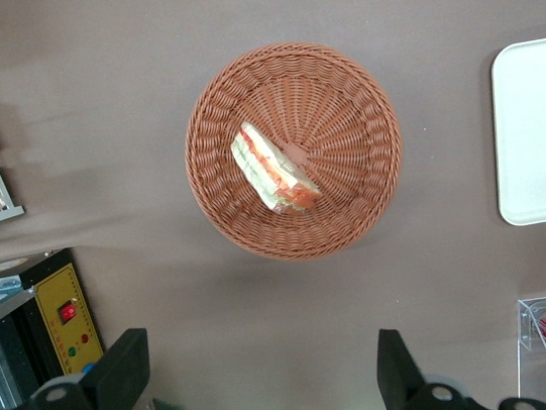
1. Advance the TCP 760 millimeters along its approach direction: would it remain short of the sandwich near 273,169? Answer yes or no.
No
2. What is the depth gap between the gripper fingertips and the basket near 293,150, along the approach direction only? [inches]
16.6 inches
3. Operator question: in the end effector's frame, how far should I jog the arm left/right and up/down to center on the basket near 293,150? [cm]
Right: 1.1 centimeters, then up: 6.9 centimeters
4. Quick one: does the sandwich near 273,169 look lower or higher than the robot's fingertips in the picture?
Higher
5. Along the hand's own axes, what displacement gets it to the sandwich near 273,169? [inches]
Left: 0.5 inches, then up: 1.9 inches, then forward: 13.2 inches
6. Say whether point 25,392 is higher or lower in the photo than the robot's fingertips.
Lower
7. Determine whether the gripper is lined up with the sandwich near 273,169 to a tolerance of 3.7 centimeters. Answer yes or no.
No
